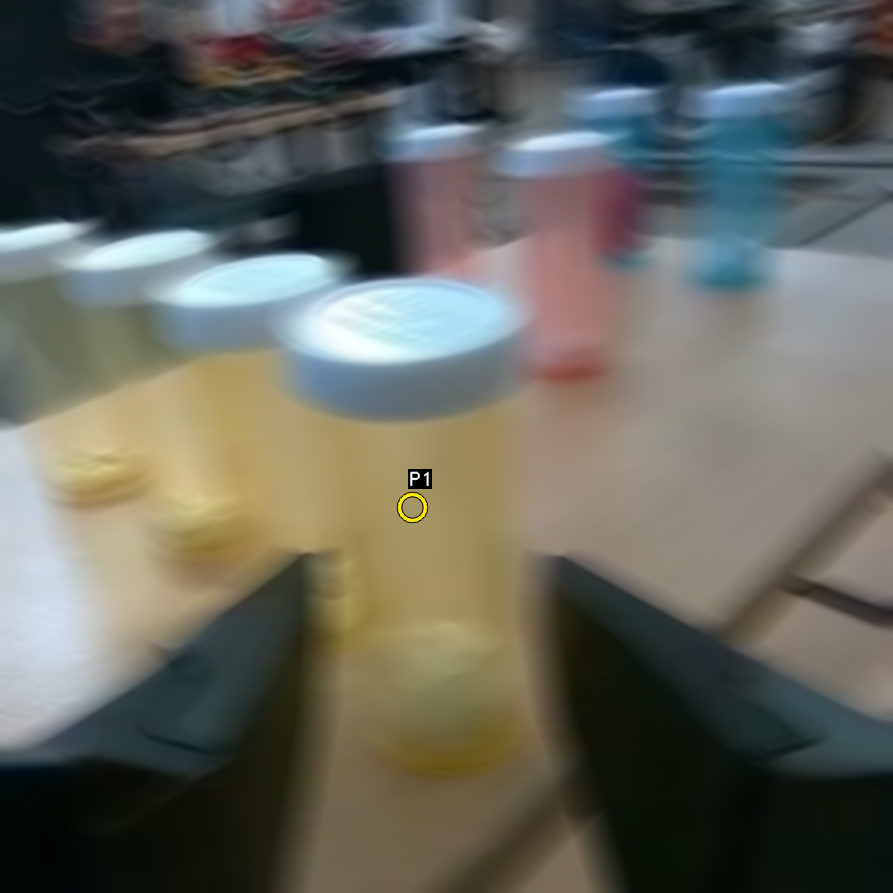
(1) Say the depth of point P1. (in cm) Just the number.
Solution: 8.8
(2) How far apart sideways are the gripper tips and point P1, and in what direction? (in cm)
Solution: left 0.6
